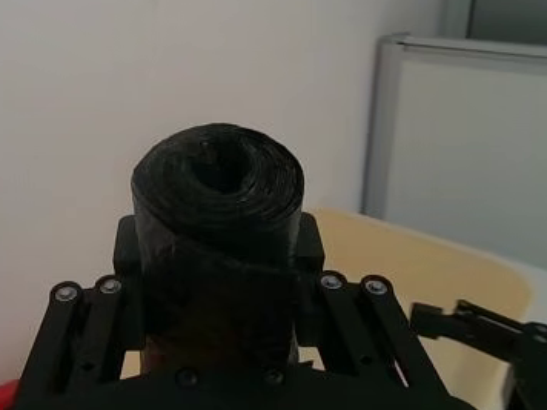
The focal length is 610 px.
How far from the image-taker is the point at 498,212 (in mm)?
820

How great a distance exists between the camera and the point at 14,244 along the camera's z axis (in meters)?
0.412

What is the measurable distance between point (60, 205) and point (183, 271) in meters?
0.322

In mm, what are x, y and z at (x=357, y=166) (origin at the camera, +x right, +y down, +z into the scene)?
(116, -55, 872)

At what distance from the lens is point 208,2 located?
19.59 inches

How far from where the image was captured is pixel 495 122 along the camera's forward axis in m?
0.784

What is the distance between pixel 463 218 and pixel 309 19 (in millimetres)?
362

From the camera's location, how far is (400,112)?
2.751 feet

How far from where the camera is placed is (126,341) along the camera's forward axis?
15.3cm

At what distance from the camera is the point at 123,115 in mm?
460

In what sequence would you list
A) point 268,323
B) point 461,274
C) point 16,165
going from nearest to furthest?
point 268,323
point 16,165
point 461,274

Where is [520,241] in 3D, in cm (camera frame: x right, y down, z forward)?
(31.2, 4.5, 81.9)

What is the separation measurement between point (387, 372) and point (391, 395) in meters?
0.016

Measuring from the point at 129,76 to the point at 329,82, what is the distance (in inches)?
12.98

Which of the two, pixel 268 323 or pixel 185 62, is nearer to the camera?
pixel 268 323

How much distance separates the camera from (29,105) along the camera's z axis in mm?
383

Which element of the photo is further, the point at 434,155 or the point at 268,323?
the point at 434,155

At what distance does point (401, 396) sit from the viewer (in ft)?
0.426

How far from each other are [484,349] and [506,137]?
0.501 meters

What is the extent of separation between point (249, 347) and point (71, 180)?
322mm

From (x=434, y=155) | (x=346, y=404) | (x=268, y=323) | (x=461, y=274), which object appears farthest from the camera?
(x=434, y=155)

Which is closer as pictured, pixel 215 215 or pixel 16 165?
pixel 215 215

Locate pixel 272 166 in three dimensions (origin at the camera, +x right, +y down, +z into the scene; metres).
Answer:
(0.000, -0.010, 0.157)
